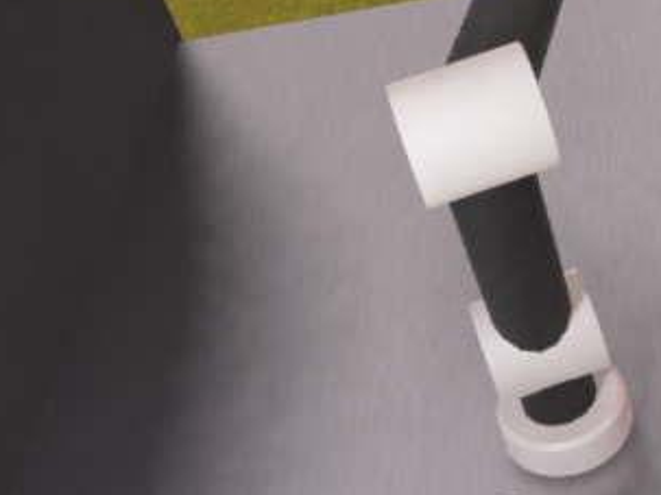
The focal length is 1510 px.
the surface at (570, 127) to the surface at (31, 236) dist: 0.47 meters.
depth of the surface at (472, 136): 0.81 meters.
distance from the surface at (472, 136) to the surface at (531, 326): 0.20 meters.
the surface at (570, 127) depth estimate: 1.35 meters.
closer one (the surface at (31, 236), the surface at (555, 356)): The surface at (555, 356).
